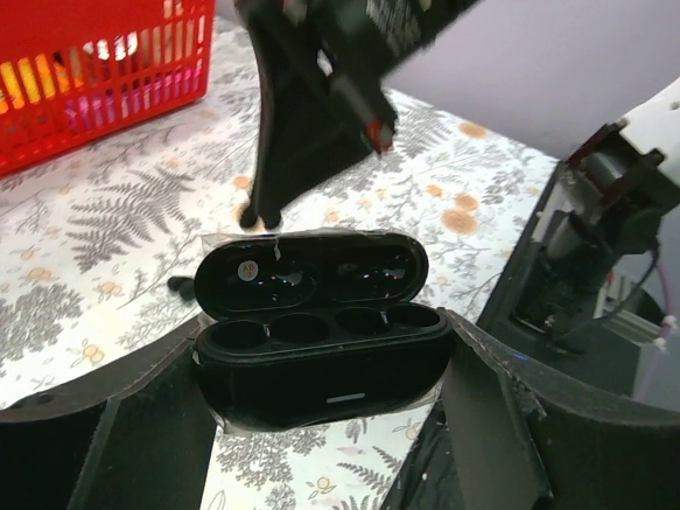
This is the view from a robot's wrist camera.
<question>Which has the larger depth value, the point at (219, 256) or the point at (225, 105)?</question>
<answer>the point at (225, 105)</answer>
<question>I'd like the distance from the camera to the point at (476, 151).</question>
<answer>622 mm</answer>
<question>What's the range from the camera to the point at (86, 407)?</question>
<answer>69 mm</answer>
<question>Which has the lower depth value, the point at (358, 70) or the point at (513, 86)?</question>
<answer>the point at (358, 70)</answer>
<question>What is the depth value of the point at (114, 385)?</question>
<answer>82 mm</answer>
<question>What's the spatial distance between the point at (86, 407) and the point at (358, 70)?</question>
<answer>196 mm</answer>
